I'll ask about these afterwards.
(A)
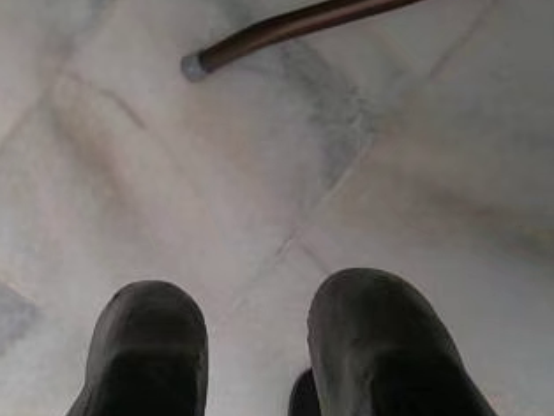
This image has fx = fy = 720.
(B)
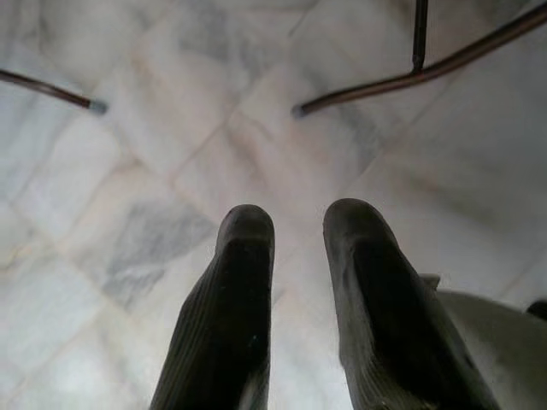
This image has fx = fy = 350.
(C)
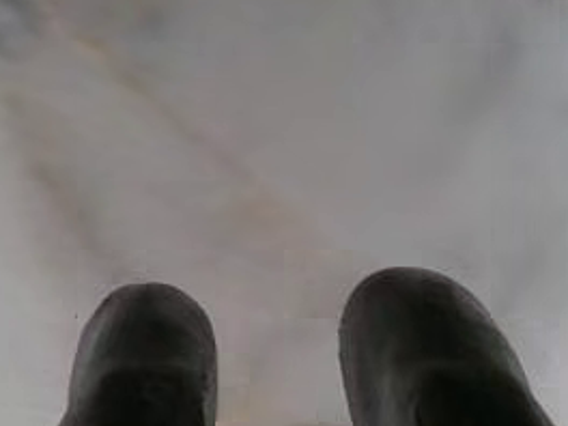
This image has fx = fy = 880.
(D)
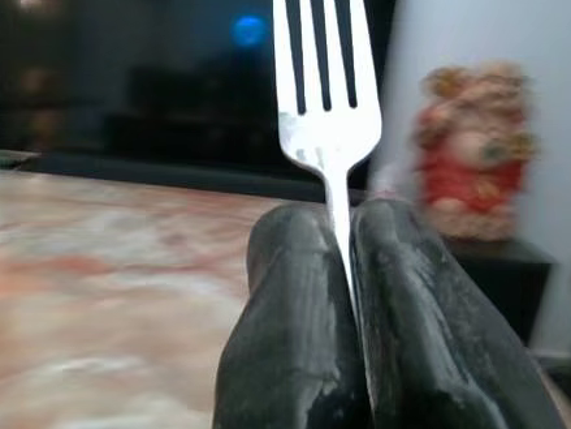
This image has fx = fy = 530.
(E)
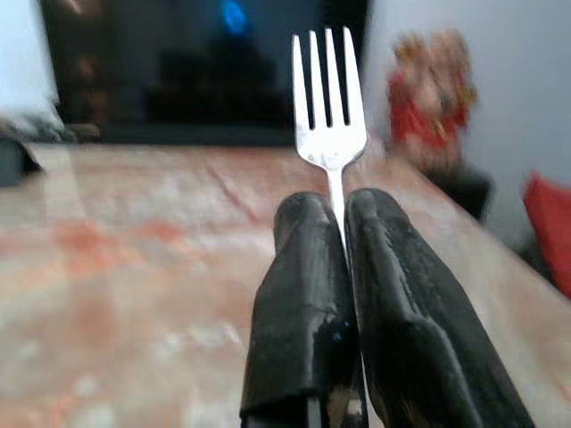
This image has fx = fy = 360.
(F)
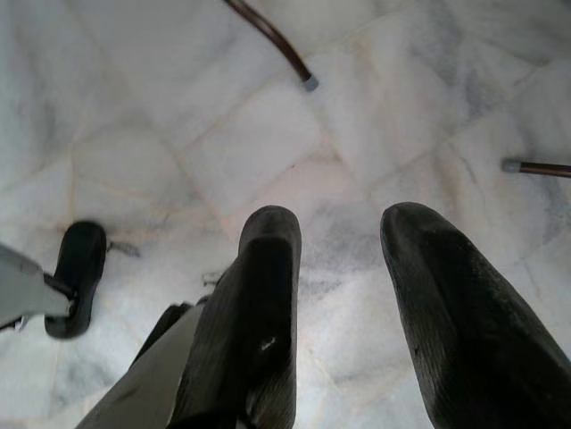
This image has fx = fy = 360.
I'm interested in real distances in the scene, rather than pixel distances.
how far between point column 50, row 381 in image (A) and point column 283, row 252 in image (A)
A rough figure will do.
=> 24 centimetres
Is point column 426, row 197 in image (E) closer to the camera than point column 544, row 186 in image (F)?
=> yes
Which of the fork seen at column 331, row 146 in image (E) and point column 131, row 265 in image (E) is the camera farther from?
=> point column 131, row 265 in image (E)
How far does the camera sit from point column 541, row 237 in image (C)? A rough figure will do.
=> 67 centimetres
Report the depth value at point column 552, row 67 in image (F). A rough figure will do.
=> 78 centimetres
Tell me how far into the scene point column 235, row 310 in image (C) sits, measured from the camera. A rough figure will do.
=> 64 centimetres
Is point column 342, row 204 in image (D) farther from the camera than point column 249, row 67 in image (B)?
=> no
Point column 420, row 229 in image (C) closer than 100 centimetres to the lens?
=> yes
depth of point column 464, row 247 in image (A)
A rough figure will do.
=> 67 centimetres
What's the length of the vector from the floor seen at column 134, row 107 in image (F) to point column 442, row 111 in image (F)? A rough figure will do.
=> 58 centimetres
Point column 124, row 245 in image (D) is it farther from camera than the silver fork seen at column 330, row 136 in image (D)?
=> yes
